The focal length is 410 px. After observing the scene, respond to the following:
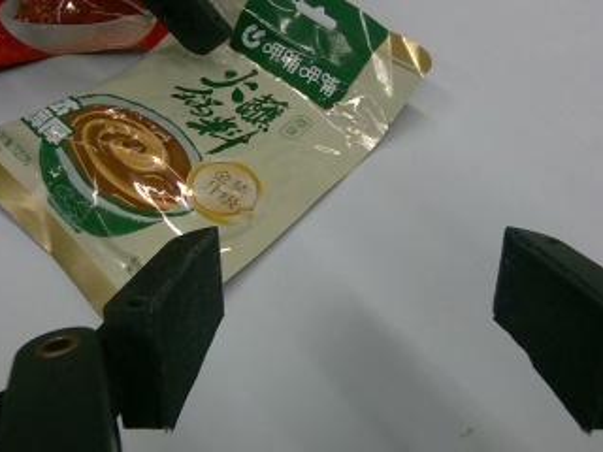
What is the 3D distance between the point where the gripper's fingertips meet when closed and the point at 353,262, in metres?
0.05

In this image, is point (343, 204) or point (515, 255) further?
point (343, 204)

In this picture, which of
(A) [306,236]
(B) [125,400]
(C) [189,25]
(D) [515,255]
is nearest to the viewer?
(B) [125,400]

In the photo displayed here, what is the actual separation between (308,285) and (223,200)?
0.05 metres

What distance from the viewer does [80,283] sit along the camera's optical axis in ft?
0.49

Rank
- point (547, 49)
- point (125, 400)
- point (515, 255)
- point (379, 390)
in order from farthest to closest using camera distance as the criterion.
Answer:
1. point (547, 49)
2. point (379, 390)
3. point (515, 255)
4. point (125, 400)

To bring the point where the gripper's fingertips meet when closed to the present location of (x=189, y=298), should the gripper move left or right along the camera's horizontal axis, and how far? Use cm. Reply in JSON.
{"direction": "left", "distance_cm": 3.7}

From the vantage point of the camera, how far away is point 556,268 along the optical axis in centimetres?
7.7

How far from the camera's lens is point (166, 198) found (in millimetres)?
156

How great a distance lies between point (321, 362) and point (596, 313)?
0.09 metres

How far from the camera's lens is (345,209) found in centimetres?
17.1

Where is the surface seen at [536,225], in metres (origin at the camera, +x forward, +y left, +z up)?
(0.170, -0.101, 0.000)

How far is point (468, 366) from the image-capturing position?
13.7 cm

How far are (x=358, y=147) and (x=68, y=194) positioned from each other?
12.1 cm

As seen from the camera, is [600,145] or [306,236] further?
[600,145]

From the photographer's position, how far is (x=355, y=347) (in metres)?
0.14

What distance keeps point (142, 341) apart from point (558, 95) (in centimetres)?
24.5

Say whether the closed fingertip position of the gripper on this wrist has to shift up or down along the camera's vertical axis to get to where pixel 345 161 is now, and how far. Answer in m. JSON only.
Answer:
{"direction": "up", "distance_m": 0.036}

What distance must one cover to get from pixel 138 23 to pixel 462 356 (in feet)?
0.72

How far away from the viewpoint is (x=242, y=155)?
17.6 cm

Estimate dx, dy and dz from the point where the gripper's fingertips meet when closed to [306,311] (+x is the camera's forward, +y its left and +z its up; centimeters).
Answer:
(3.5, 1.3, -2.4)

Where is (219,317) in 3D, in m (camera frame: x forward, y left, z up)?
(0.097, 0.019, -0.021)

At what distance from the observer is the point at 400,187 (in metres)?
0.18

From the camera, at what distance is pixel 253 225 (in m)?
0.16

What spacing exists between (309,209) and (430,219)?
0.05 meters

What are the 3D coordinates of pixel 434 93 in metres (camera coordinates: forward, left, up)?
(0.216, -0.072, 0.071)

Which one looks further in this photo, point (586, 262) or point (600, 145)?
point (600, 145)
